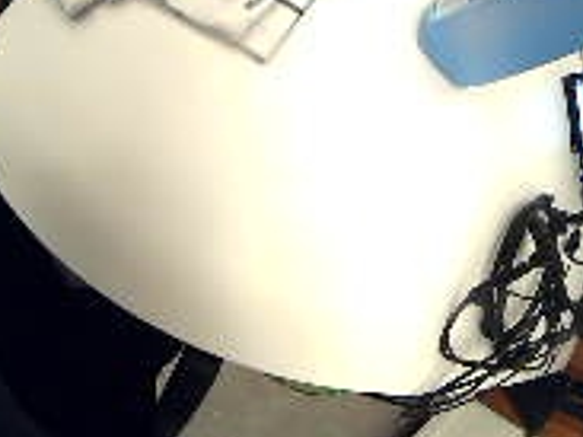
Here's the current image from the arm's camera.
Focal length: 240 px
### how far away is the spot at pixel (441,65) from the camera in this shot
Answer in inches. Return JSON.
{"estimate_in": 4.8}

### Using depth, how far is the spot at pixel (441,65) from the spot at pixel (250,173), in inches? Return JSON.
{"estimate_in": 5.8}

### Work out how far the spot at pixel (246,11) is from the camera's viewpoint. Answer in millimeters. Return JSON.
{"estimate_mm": 101}

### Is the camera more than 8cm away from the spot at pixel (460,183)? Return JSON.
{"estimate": true}

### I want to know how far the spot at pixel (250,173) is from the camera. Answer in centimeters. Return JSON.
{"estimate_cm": 11.9}

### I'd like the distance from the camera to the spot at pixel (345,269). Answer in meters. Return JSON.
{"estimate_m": 0.139}

